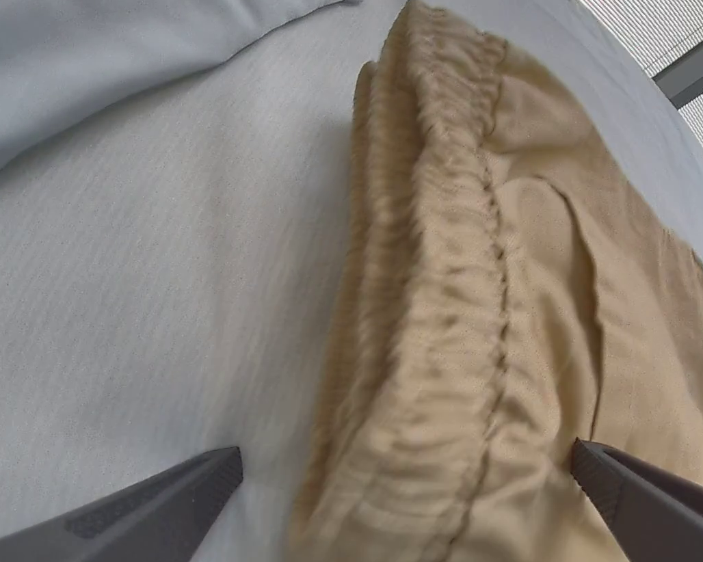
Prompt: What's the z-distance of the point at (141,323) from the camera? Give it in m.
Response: It's roughly 0.083 metres from the lens.

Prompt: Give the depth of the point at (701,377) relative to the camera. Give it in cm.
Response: Roughly 18.9 centimetres from the viewpoint.

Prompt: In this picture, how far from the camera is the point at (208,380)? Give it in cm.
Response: 8.5 centimetres or so.

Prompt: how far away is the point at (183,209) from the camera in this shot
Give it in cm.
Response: That's 9.7 centimetres.

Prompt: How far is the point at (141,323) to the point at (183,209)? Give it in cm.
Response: That's roughly 3.4 centimetres.

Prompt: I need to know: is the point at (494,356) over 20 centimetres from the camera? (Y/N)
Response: N

